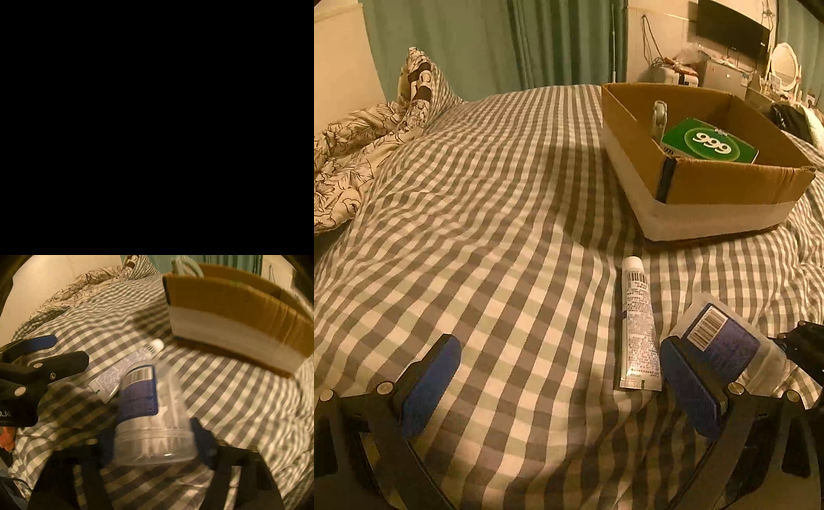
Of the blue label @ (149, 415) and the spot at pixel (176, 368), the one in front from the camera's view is the blue label @ (149, 415).
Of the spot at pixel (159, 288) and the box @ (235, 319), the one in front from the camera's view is the box @ (235, 319).
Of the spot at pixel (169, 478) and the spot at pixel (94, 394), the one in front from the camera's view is the spot at pixel (169, 478).
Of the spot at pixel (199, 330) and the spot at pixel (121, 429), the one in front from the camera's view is the spot at pixel (121, 429).
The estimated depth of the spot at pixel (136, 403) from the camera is 0.086 m.
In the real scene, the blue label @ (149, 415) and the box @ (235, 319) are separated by 0.127 m, point to point.
